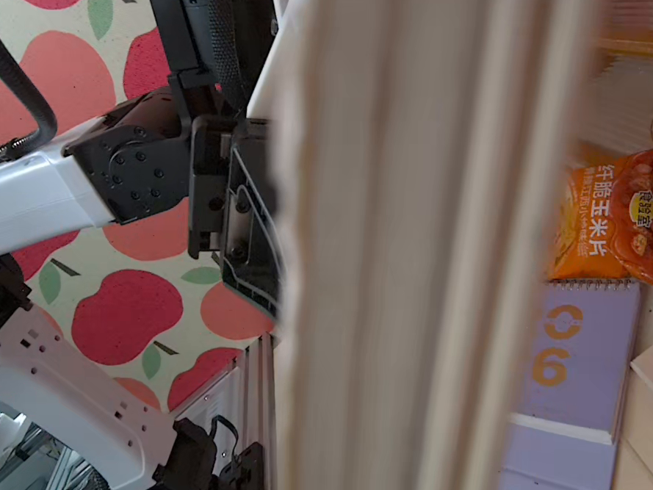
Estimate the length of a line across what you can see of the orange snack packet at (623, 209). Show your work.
True size ≈ 11.2 cm
Edge pixels: (616, 278), (629, 156)
Size in the image = √((629 − 616)² + (278 − 156)²) = 123 px
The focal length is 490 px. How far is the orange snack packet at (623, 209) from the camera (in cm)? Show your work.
Distance = focal length × true size / size in the image = 490 × 11.2 / 123 = 44.6 cm
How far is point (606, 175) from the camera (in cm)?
48.2
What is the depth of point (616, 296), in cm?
44.4
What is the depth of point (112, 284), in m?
0.790
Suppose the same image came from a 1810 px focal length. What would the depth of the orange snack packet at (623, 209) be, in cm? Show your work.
Distance = focal length × true size / size in the image = 1810 × 11.2 / 123 = 164.8 cm
